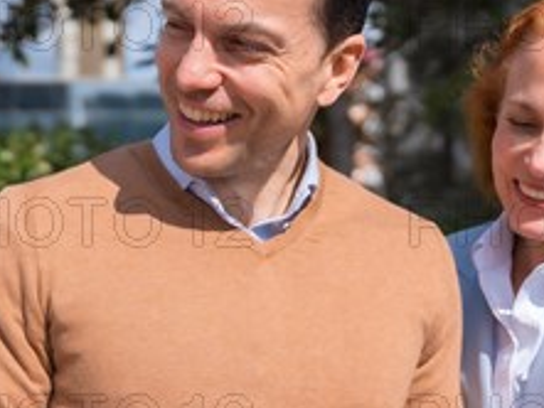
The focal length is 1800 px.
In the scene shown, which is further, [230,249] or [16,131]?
[16,131]

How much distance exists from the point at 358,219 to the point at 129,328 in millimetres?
415

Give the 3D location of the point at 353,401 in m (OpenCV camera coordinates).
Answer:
(0.10, 0.25, 2.31)

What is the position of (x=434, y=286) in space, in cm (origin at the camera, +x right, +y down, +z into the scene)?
(22, 11, 248)

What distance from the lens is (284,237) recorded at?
7.96 ft

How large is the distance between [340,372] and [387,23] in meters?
6.00

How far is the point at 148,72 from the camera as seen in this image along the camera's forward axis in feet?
25.4

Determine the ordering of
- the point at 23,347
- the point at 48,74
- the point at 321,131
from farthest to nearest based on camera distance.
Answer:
the point at 48,74, the point at 321,131, the point at 23,347

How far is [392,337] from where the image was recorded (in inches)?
93.7

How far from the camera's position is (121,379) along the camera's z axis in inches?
87.2

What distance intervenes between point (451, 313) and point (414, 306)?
0.09m

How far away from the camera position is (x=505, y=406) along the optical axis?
107 inches

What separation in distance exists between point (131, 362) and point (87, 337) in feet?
0.21

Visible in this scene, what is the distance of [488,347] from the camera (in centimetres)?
278

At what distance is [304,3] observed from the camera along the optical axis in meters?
2.41

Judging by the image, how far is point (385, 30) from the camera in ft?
26.9

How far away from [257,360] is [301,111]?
360 millimetres

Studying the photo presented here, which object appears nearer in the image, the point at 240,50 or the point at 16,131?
the point at 240,50

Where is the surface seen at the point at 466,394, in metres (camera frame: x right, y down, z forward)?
(0.29, 0.29, 2.74)

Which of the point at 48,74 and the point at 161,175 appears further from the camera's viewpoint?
the point at 48,74

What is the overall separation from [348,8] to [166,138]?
0.31 meters

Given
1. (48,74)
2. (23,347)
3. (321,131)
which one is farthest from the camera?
(48,74)

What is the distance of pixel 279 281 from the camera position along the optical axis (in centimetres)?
237
